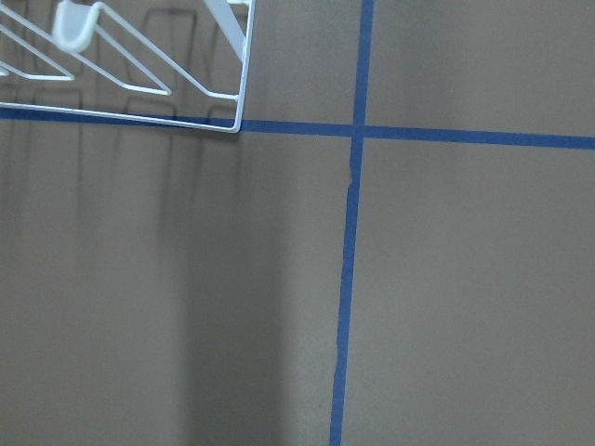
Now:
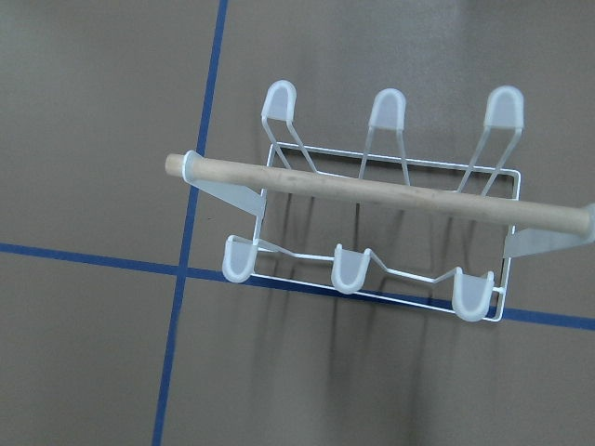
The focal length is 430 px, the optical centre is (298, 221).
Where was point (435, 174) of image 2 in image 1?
out of view
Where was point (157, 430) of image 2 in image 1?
out of view
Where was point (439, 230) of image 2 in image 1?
[181, 44]
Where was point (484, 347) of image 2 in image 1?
[228, 160]
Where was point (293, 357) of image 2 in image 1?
[41, 190]
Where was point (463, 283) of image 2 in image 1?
[66, 13]
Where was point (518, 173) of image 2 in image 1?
out of view
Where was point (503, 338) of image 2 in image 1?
[245, 150]
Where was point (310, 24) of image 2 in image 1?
out of view
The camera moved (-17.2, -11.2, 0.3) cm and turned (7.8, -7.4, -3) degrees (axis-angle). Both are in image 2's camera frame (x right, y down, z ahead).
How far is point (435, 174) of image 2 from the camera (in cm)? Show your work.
Same point in image 1: out of view, so can't triangulate
Depth by eye ~ 39.7 cm
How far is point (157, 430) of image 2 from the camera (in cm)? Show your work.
Same point in image 1: out of view, so can't triangulate
Depth by eye ~ 42.3 cm
